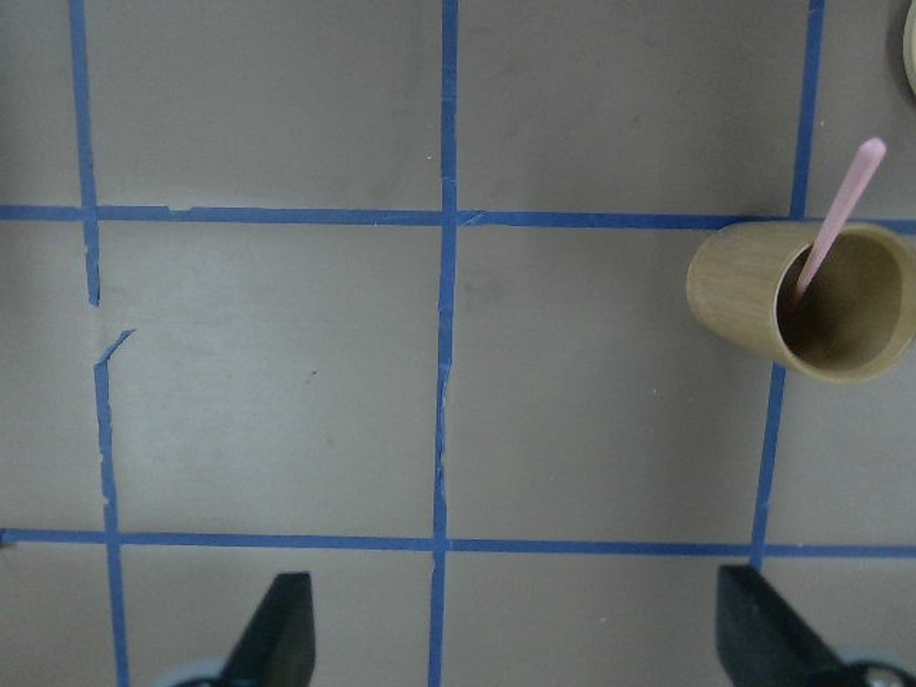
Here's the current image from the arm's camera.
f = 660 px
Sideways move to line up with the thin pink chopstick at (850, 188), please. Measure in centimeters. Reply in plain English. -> To line the gripper up with the thin pink chopstick at (850, 188), it needs to move 14.5cm to the right.
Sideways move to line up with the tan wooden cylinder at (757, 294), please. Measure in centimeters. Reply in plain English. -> To line the gripper up with the tan wooden cylinder at (757, 294), it needs to move 14.5cm to the right.
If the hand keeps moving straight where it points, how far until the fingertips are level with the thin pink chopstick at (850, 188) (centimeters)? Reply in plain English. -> In the gripper's forward direction, the gap from the tips to the thin pink chopstick at (850, 188) measures 11.7cm.
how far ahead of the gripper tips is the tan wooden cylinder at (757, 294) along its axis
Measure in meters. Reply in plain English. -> For the fingertips to be even with the tan wooden cylinder at (757, 294), the arm must advance 0.198m.
